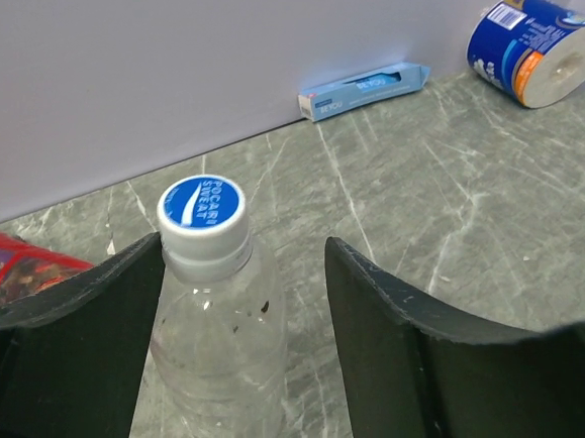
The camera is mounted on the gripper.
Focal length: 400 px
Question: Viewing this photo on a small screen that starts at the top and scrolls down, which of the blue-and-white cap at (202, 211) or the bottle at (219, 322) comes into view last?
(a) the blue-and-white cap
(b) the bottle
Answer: (b)

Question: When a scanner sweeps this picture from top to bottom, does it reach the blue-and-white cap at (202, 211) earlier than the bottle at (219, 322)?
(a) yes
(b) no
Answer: (a)

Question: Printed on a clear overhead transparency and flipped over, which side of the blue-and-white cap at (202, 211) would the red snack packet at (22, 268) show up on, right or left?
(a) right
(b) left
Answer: (a)

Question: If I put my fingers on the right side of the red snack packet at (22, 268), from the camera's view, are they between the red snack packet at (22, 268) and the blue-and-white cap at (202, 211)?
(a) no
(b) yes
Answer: (b)

